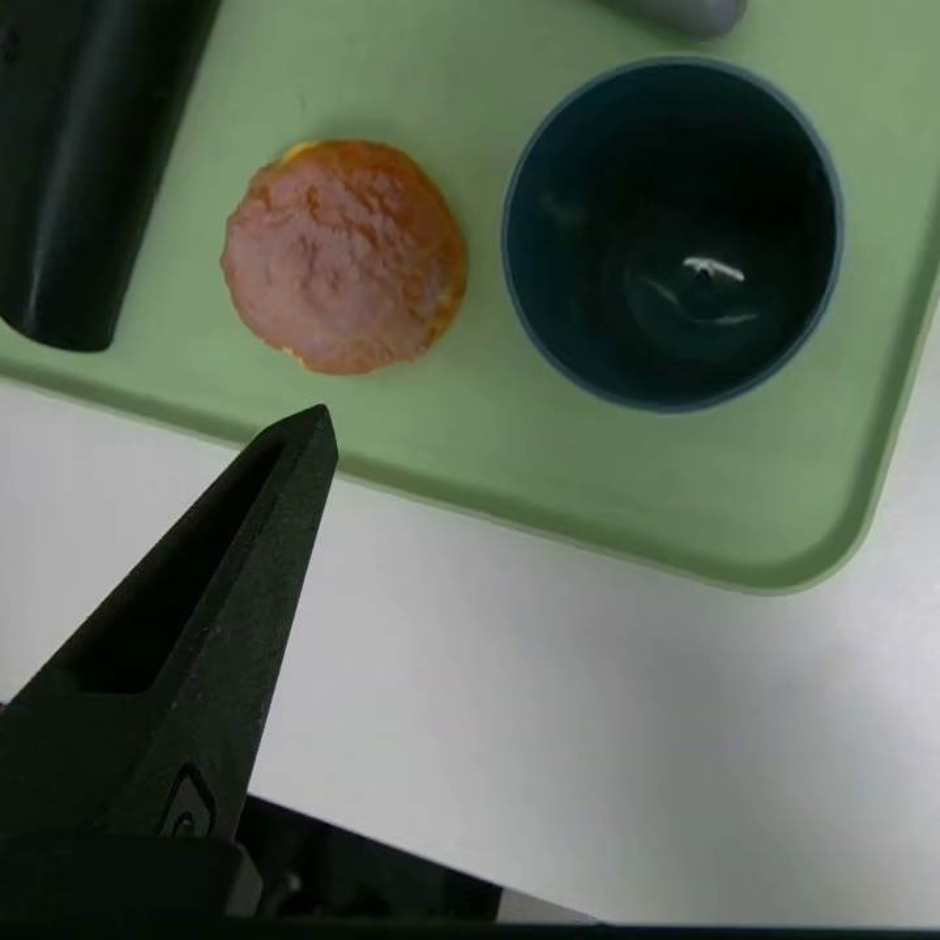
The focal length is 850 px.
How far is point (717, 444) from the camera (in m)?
0.28
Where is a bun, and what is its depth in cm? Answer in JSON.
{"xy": [342, 255], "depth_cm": 23.8}
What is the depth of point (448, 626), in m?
0.31
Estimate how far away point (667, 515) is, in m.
0.29
